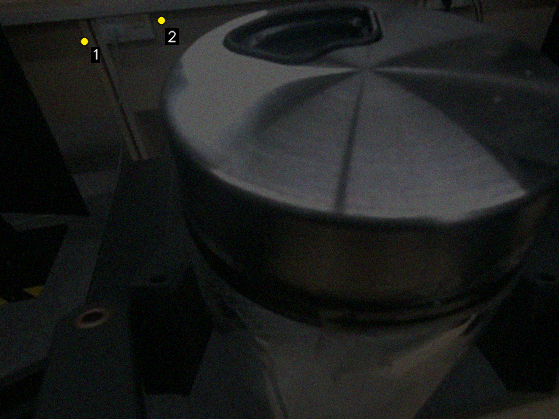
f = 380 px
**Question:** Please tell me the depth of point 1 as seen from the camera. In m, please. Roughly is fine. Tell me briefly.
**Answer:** I'd estimate 1.2 m.

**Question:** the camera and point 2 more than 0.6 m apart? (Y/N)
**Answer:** Y

